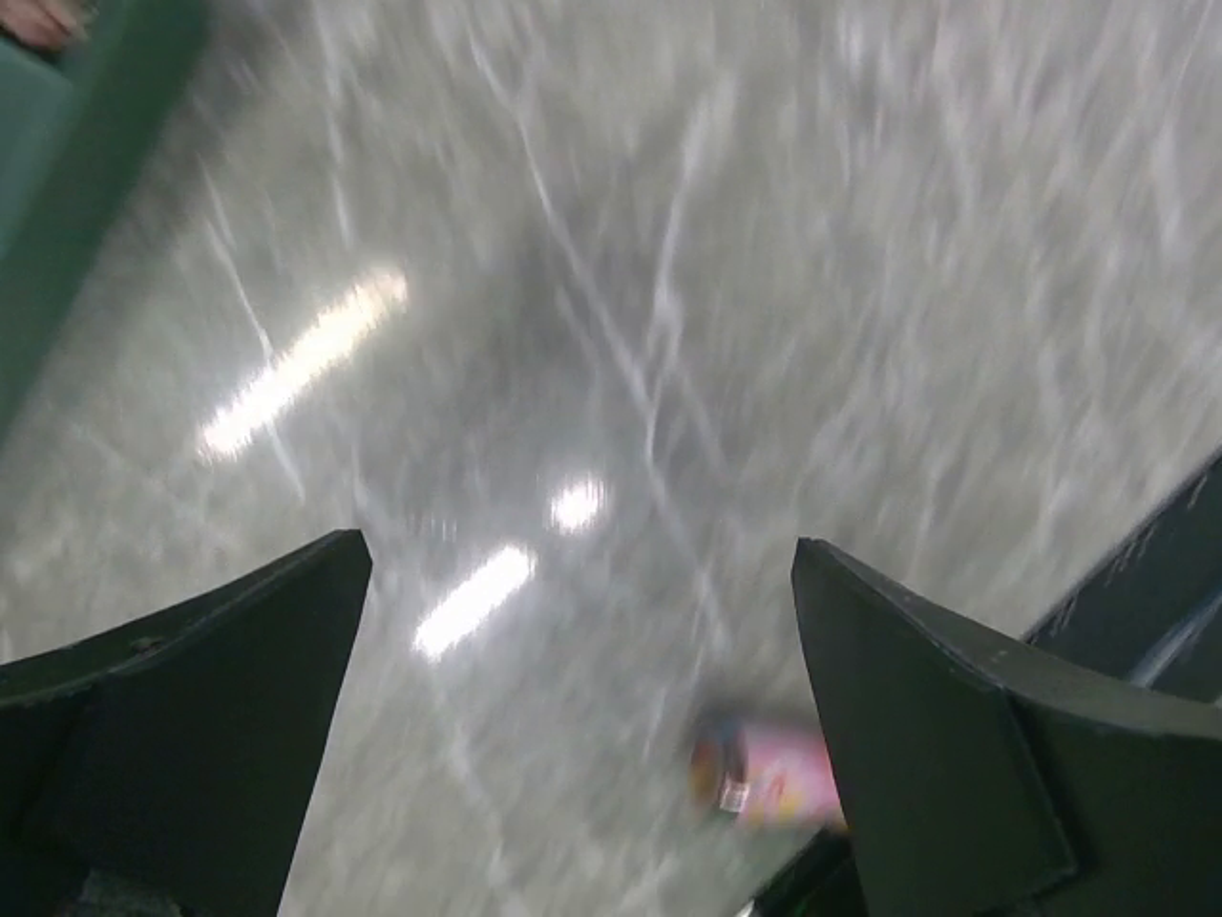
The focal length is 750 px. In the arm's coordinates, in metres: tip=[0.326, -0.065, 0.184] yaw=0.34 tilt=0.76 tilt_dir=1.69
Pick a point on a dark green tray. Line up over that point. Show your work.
Dark green tray: pixel (83, 115)
Spot straight below the gripper: (513, 445)
Offset right in the picture ≈ -0.124 m
Offset up in the picture ≈ 0.103 m
Picture right, in the arm's axes = (cos(yaw), sin(yaw)) = (cos(0.34), sin(0.34)) = (0.943, 0.333)
Picture up, in the arm's axes = (-sin(yaw), cos(yaw)) = (-0.333, 0.943)
Move = offset right * picture right + offset up * picture up = -0.124 * (0.943, 0.333) + 0.103 * (-0.333, 0.943) = (-0.151, 0.056) m
New position = tip + move = (0.326, -0.065) + (-0.151, 0.056) = (0.175, -0.009) m
Length of the move = sqrt((-0.151)^2 + 0.056^2) = 0.161 m
Lined up before moving (within 0.02 m)? 0.161 >= 0.02, so no
